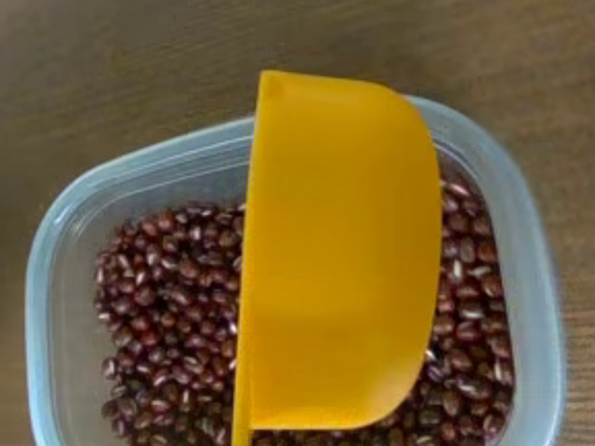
Looking through the camera, the small yellow plastic scoop located at (343, 205) is about 97 millimeters away.
Taking its longest dimension, the small yellow plastic scoop located at (343, 205) measures about 54 millimeters.
The small yellow plastic scoop located at (343, 205) has a width of 29 millimeters.
